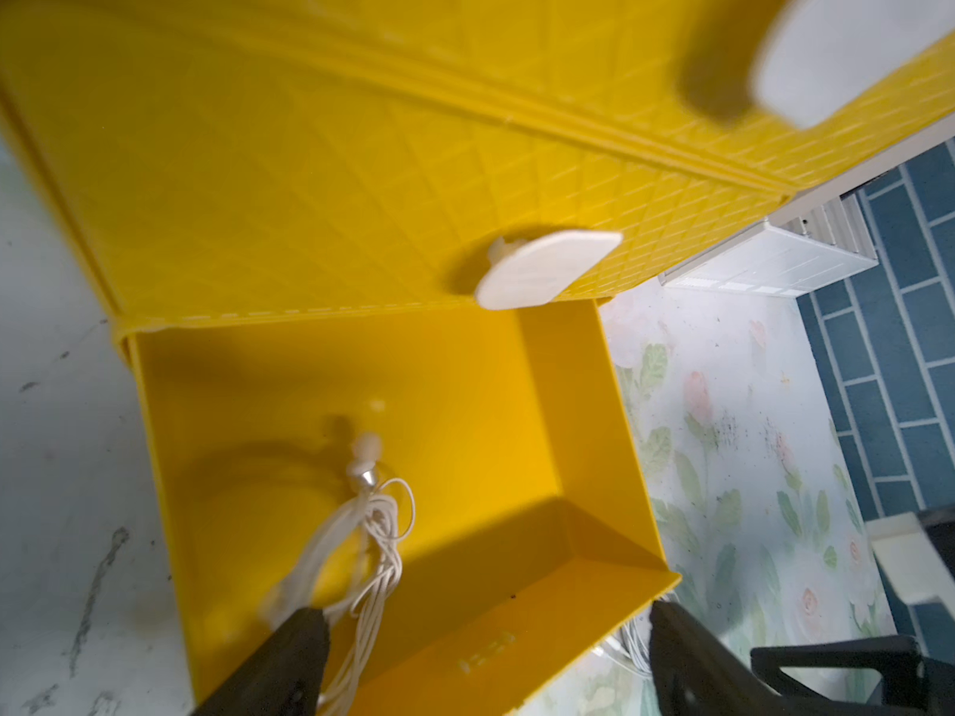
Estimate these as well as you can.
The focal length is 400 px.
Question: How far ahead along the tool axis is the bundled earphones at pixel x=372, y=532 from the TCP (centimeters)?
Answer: 6.1 cm

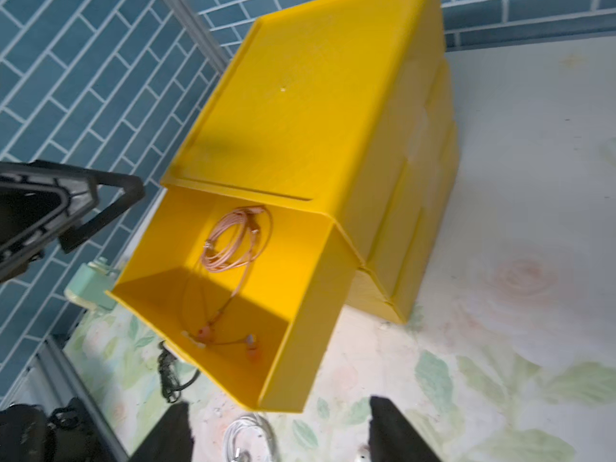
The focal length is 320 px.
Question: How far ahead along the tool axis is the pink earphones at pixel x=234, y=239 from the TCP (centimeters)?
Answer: 21.7 cm

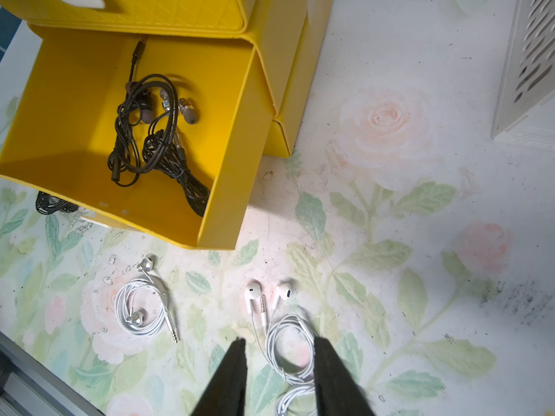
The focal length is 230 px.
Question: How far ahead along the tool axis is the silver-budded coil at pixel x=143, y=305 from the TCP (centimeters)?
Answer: 14.1 cm

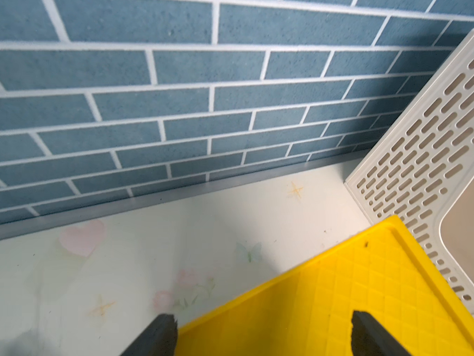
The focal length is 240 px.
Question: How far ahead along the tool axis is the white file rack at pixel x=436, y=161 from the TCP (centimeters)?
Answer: 23.4 cm

